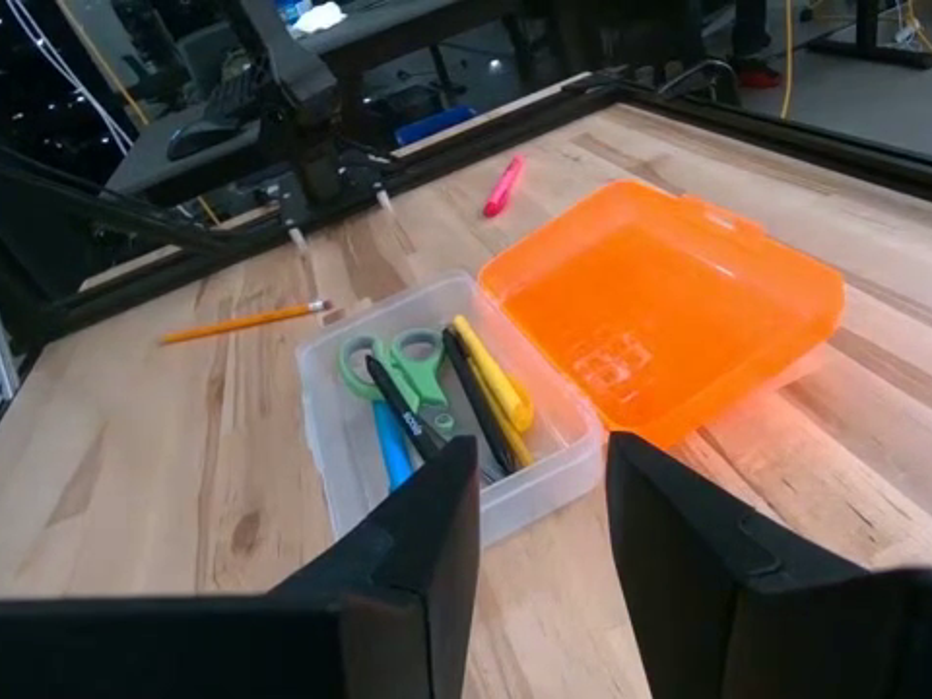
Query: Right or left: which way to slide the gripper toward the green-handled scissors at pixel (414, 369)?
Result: Left, I think.
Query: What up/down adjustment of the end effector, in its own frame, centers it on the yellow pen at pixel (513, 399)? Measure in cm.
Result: The up/down move of the end effector in its own frame that lines it up with the yellow pen at pixel (513, 399) is 9.4 centimetres down.
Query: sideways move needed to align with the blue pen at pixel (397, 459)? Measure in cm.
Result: For the blue pen at pixel (397, 459): 5.5 centimetres left.
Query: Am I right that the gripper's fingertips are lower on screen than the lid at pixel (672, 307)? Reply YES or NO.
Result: YES.
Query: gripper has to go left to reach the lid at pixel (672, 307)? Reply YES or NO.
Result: NO
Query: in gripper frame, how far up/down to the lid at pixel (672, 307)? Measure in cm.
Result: The TCP, moving up or down in the gripper's frame to center on the lid at pixel (672, 307), needs to go 5.7 centimetres down.
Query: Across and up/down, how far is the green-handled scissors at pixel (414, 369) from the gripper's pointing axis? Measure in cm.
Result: The alignment correction needed for the green-handled scissors at pixel (414, 369) in the gripper's frame is 5.2 centimetres left and 9.7 centimetres down.
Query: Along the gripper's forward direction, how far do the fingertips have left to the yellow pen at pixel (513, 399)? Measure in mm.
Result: Looks like 222 millimetres.
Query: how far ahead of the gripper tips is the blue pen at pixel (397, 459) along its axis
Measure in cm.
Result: Around 20.0 centimetres forward.
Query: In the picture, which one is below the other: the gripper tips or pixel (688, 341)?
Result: The gripper tips appear below pixel (688, 341) in the picture.
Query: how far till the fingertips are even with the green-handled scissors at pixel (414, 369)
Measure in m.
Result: That'd be 0.272 metres.
